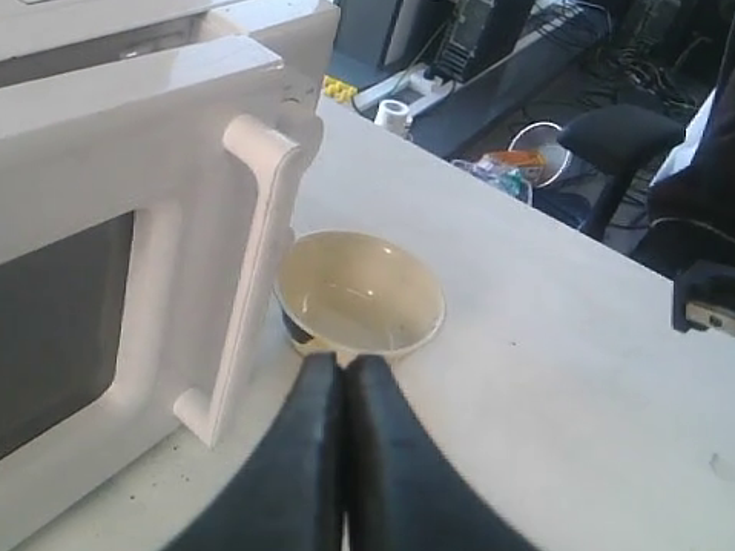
straight-line distance the surface at (263, 544) to the surface at (197, 19) ... 0.314 meters.
farther from camera (the surface at (263, 544) vs the surface at (197, 19)) ... The surface at (197, 19).
depth order the surface at (445, 11) vs the surface at (413, 157) - farther ... The surface at (445, 11).
